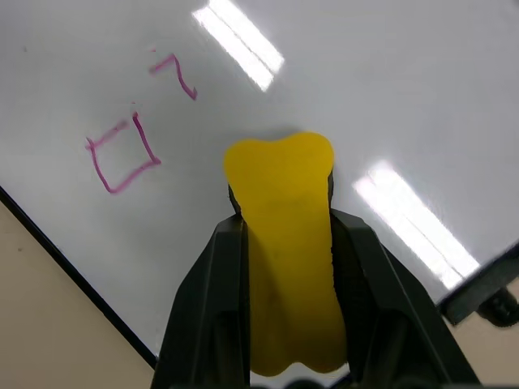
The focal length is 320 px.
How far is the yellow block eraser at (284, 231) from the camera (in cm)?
8.5
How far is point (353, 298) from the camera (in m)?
0.073
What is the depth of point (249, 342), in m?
0.072
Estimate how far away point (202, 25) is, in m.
0.117
